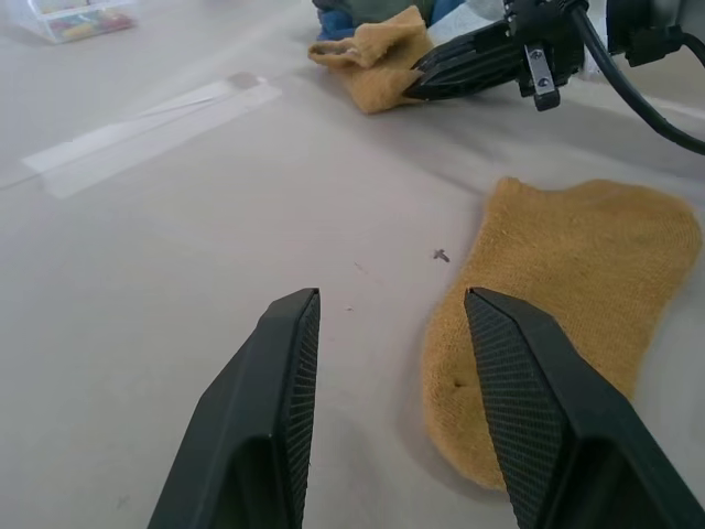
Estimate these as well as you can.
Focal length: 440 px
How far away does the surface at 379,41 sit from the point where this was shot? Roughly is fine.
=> 30 centimetres
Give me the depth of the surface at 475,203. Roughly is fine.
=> 22 centimetres
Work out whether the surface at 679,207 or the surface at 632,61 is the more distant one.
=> the surface at 632,61
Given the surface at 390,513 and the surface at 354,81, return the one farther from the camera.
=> the surface at 354,81
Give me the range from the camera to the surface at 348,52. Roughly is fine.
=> 32 centimetres
